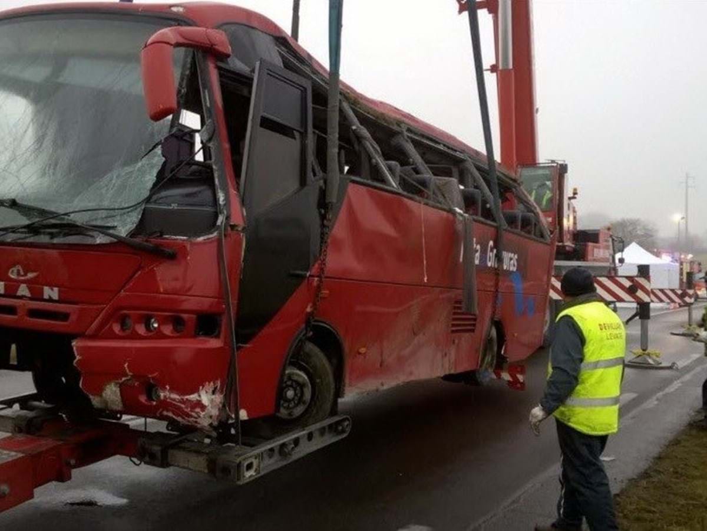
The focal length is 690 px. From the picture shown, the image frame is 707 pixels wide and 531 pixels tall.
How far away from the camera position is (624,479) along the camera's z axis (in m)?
5.27

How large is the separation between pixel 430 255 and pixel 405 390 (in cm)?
394

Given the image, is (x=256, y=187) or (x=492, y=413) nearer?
(x=256, y=187)

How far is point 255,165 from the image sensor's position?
370 cm

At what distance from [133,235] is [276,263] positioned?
2.60 ft

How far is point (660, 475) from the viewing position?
5293 mm

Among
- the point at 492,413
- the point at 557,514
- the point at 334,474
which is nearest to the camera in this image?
the point at 557,514

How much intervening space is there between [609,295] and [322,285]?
30.3 feet

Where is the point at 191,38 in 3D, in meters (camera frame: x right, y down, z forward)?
(-0.80, -1.12, 3.41)

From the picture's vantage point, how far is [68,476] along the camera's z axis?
11.4 ft

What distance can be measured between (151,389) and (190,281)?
22.5 inches

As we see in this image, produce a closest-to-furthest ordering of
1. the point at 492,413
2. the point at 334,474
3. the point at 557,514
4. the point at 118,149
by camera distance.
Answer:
the point at 118,149 < the point at 557,514 < the point at 334,474 < the point at 492,413

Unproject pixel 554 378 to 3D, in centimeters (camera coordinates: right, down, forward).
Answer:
(112, 63, 386)

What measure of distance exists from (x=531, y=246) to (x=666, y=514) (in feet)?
13.9

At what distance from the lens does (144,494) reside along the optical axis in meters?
4.90

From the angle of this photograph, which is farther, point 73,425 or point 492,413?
point 492,413

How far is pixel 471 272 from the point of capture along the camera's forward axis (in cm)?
604

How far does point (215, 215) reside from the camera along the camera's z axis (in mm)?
3414

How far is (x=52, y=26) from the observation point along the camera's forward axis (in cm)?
396

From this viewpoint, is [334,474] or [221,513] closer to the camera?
[221,513]

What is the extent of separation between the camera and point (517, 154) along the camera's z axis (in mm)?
15562

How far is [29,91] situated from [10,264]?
1035 millimetres

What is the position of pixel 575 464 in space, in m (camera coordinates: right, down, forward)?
(1.27, 1.14, 3.94)
